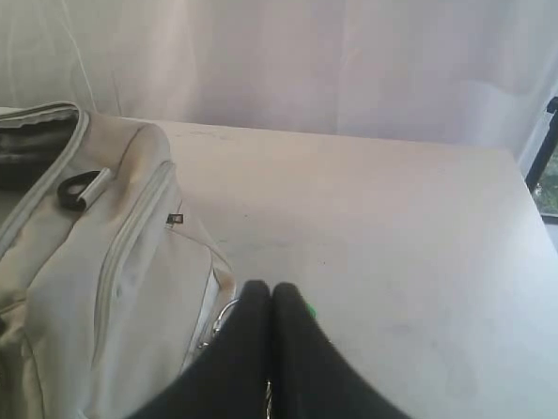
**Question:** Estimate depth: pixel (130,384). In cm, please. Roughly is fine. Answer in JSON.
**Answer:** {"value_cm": 35}

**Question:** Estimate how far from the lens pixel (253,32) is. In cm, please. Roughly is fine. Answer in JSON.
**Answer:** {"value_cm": 70}

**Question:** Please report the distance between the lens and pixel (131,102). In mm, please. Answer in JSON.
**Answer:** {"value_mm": 827}

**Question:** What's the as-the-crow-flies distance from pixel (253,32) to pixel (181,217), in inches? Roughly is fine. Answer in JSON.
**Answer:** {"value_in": 14}

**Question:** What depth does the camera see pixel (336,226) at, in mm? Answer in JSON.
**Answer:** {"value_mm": 584}

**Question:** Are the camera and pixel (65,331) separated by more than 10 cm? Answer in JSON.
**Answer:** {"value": true}

